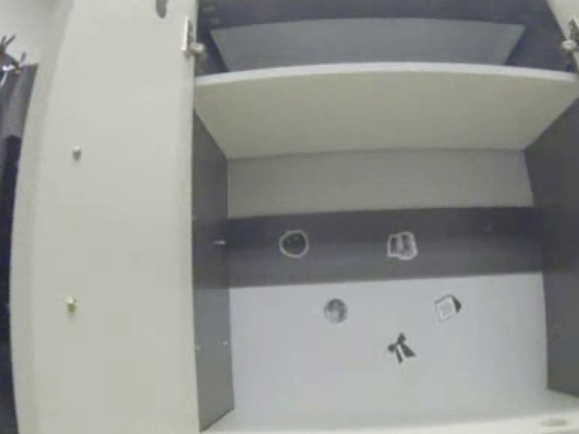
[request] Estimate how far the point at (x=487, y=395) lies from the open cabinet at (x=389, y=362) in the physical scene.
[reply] Approx. 176 mm.
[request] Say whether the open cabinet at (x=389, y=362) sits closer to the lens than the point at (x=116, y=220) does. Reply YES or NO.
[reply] NO.
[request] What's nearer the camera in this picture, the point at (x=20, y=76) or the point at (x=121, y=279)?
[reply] The point at (x=121, y=279).
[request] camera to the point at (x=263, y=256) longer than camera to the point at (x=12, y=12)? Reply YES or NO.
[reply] NO.
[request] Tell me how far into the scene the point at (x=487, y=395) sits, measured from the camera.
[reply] Approx. 666 mm.
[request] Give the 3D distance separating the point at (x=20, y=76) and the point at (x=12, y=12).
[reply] Approx. 1511 mm.
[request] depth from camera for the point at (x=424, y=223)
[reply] Approx. 748 mm.
